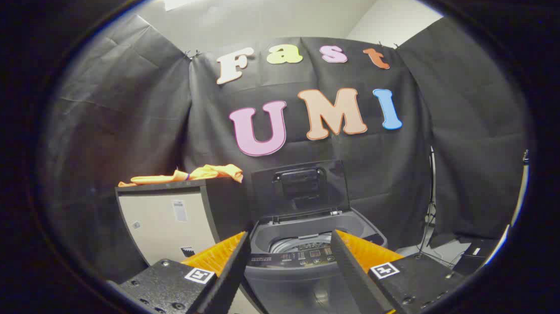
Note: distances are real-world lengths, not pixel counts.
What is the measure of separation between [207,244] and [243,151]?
58.4cm

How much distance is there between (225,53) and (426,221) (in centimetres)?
203.1

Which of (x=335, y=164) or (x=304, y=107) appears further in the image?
(x=304, y=107)

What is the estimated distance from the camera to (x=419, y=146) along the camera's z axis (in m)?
0.76

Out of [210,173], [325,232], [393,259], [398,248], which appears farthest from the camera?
[398,248]

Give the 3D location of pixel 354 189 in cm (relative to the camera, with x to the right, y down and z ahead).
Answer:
(37.7, 18.7, 75.9)

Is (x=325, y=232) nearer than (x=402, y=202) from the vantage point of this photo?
Yes

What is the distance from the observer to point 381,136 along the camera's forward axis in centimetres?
77.1

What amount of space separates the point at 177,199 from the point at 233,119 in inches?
24.59

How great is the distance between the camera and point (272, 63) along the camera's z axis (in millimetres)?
848

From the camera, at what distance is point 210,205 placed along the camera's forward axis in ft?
0.98

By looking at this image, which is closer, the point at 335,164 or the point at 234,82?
the point at 335,164

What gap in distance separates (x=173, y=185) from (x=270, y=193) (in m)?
0.36

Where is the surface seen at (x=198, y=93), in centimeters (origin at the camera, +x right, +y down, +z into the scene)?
(-51.6, -46.0, 87.4)

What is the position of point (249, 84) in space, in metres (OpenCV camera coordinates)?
(-0.176, -0.467, 0.835)

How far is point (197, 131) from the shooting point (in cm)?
83.9

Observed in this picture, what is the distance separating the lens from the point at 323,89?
80.1 cm

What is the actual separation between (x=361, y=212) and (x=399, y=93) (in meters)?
0.90

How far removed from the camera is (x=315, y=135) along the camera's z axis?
77.4 centimetres

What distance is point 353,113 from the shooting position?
2.543ft

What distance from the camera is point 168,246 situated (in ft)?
0.96

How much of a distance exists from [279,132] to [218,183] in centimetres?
49.8

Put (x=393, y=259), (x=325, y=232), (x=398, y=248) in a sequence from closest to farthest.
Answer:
1. (x=393, y=259)
2. (x=325, y=232)
3. (x=398, y=248)
